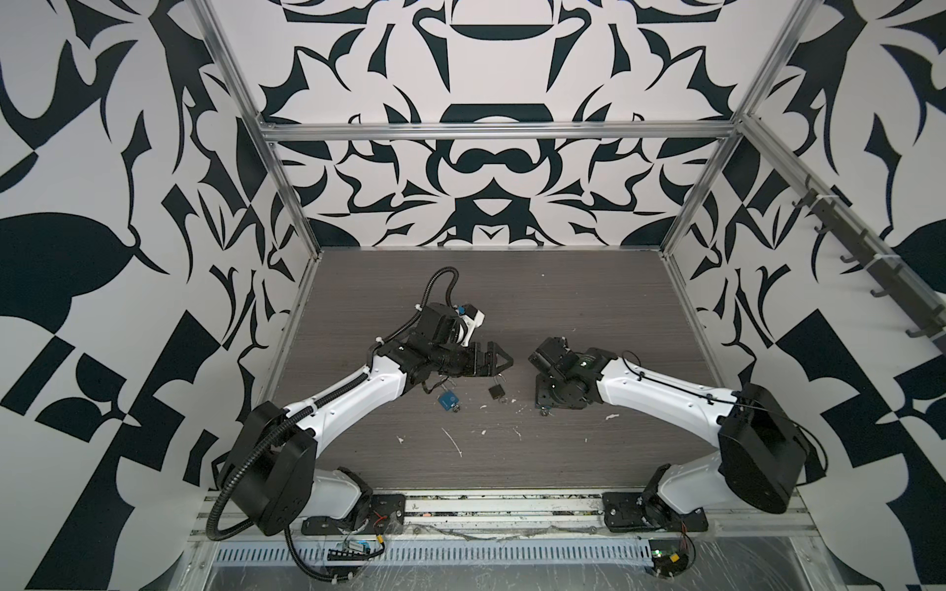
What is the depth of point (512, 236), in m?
1.263
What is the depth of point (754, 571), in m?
0.698
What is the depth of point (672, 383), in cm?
52.5
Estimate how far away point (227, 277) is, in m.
0.857
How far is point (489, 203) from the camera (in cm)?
116.6
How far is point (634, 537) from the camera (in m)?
0.733
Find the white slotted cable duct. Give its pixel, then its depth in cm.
(394, 552), 71.8 cm
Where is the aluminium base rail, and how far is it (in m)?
(428, 514), 0.767 m
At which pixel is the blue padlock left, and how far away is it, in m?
(448, 400), 0.903 m
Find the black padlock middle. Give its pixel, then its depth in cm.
(496, 391), 92.6 cm
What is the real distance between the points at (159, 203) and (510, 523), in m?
0.895
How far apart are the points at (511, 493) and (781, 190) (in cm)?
88.6
